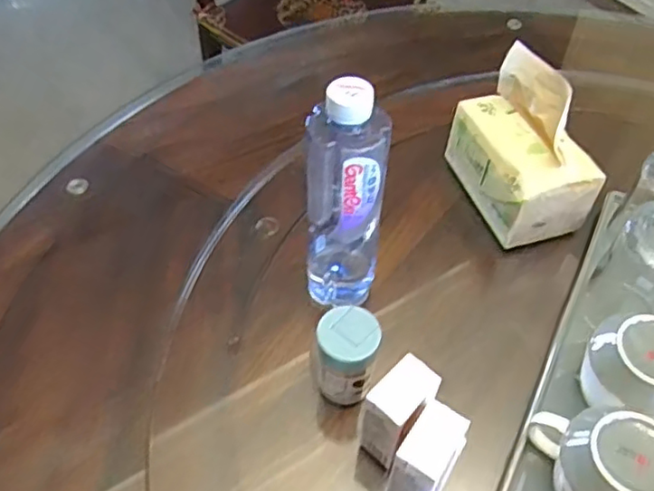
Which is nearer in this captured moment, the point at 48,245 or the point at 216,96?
the point at 48,245

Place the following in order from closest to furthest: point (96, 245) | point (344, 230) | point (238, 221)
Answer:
1. point (344, 230)
2. point (238, 221)
3. point (96, 245)

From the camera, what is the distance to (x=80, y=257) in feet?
2.378

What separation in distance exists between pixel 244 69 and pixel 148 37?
1521mm

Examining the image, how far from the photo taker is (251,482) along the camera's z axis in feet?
1.640

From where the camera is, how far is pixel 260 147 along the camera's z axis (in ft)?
2.806

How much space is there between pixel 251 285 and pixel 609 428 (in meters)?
0.342

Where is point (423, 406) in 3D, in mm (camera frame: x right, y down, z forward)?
(69, 114, 444)

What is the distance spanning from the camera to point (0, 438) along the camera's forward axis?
59.3cm

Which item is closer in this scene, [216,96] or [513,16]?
[216,96]

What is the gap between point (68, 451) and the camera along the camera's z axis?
1.928ft

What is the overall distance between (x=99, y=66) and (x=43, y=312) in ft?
5.299

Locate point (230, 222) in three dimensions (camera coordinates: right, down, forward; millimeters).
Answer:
(-103, -25, 671)

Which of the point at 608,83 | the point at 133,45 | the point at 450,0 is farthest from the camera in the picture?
the point at 450,0

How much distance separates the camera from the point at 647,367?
1.539 feet

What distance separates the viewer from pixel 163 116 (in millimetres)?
870

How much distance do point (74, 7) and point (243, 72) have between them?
60.24 inches

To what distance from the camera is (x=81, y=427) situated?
1.973 feet

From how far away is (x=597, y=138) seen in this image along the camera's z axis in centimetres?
83.6

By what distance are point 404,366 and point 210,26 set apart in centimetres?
128.2

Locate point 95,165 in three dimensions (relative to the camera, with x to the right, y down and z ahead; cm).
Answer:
(-30.1, -10.4, 82.2)

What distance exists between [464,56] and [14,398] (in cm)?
75.2

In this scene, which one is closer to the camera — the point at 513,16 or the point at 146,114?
the point at 146,114
